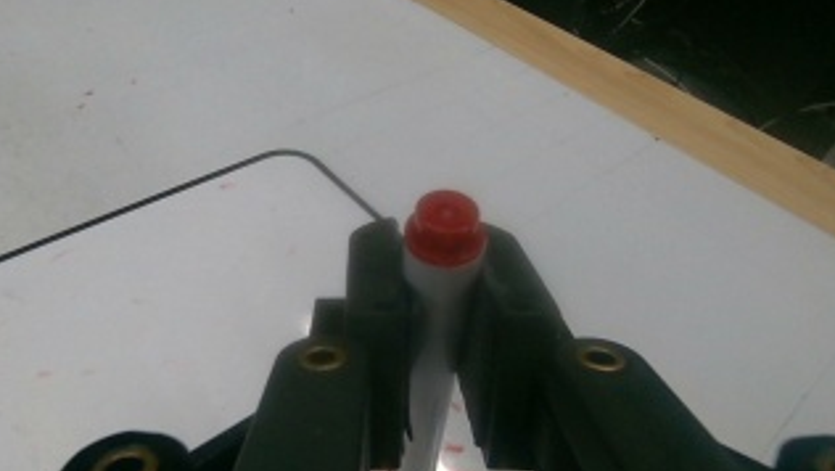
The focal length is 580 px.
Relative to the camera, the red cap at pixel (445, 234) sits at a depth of 83 millimeters.
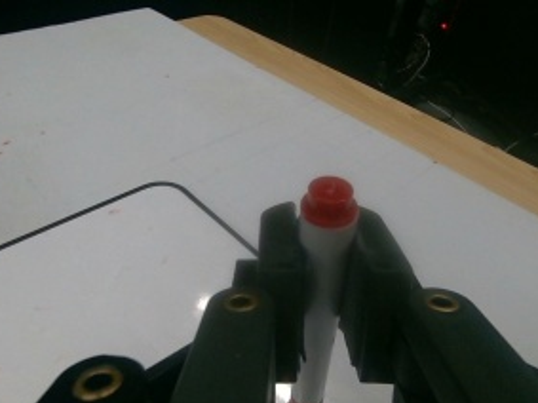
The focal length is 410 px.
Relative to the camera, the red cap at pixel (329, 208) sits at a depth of 82 millimeters.
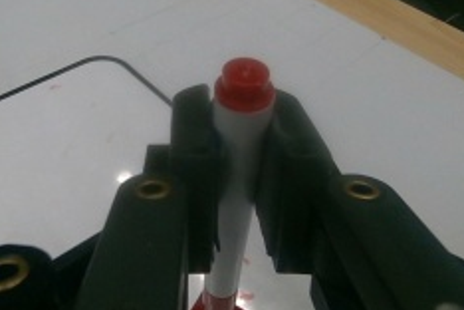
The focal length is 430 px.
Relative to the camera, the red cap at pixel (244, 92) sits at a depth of 83 millimeters.
